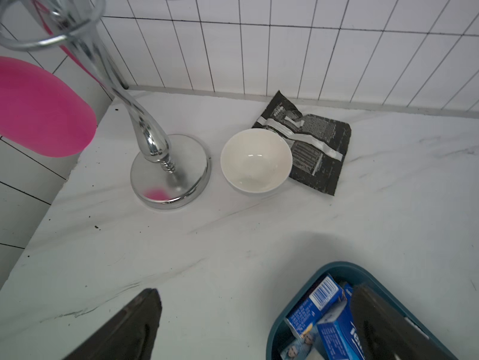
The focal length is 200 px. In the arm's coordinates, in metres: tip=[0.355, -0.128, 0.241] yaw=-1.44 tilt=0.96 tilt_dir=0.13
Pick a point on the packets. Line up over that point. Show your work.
Packets: at (315, 305)
Spot straight below the gripper: (247, 296)
Gap right in the picture ≈ 0.081 m
Gap up in the picture ≈ -0.009 m
Picture right, in the arm's axes = (cos(yaw), sin(yaw)) = (cos(-1.44), sin(-1.44)) = (0.130, -0.991)
Picture up, in the arm's axes = (-sin(yaw), cos(yaw)) = (0.991, 0.130)
Move = gap right × picture right + gap up × picture up = 0.081 × (0.130, -0.991) + (-0.009) × (0.991, 0.130) = (0.002, -0.081) m
Target = tip + move = (0.355, -0.128) + (0.002, -0.081) = (0.357, -0.209) m
Length of the move = √(0.002² + (-0.081)²) = 0.081 m
Lined up already (within 0.02 m)? 0.081 ≥ 0.02, so no
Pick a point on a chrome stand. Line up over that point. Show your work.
Chrome stand: at (170, 174)
Spot straight below the gripper: (247, 296)
Gap right in the picture ≈ -0.142 m
Gap up in the picture ≈ 0.181 m
Picture right, in the arm's axes = (cos(yaw), sin(yaw)) = (cos(-1.44), sin(-1.44)) = (0.130, -0.991)
Picture up, in the arm's axes = (-sin(yaw), cos(yaw)) = (0.991, 0.130)
Move = gap right × picture right + gap up × picture up = -0.142 × (0.130, -0.991) + 0.181 × (0.991, 0.130) = (0.161, 0.164) m
Target = tip + move = (0.355, -0.128) + (0.161, 0.164) = (0.516, 0.036) m
Length of the move = √(0.161² + 0.164²) = 0.230 m
Lined up already (within 0.02 m)? 0.230 ≥ 0.02, so no
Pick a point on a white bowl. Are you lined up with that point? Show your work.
White bowl: at (254, 160)
Spot straight below the gripper: (247, 296)
Gap right in the picture ≈ 0.014 m
Gap up in the picture ≈ 0.210 m
Picture right, in the arm's axes = (cos(yaw), sin(yaw)) = (cos(-1.44), sin(-1.44)) = (0.130, -0.991)
Picture up, in the arm's axes = (-sin(yaw), cos(yaw)) = (0.991, 0.130)
Move = gap right × picture right + gap up × picture up = 0.014 × (0.130, -0.991) + 0.210 × (0.991, 0.130) = (0.210, 0.013) m
Target = tip + move = (0.355, -0.128) + (0.210, 0.013) = (0.565, -0.115) m
Length of the move = √(0.210² + 0.013²) = 0.210 m
Lined up (within 0.02 m)? 0.210 ≥ 0.02, so no
